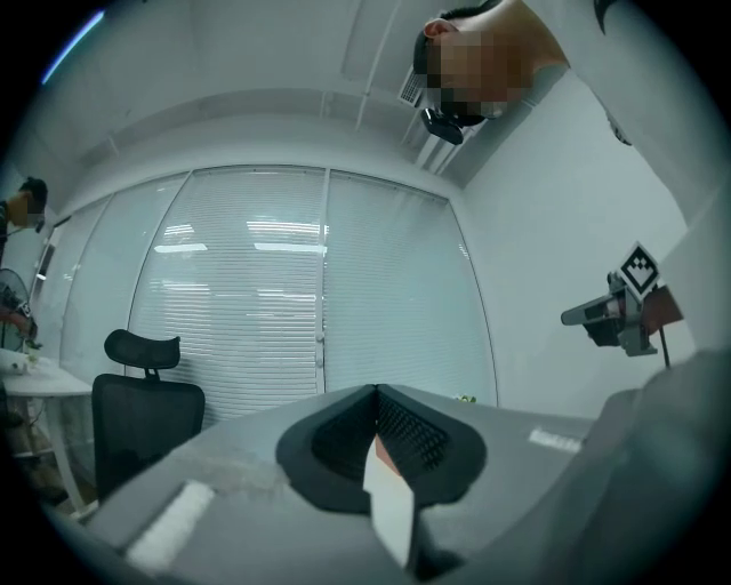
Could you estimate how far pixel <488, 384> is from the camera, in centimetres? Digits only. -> 86.5
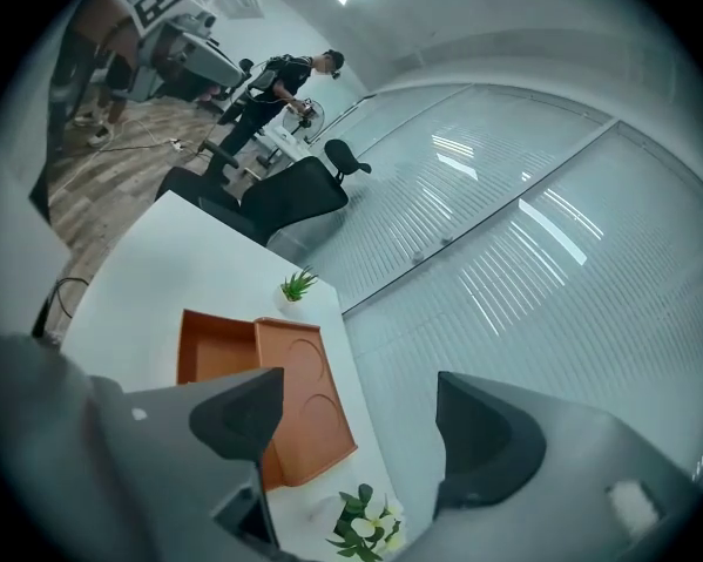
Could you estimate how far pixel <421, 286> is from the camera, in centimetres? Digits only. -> 48.9
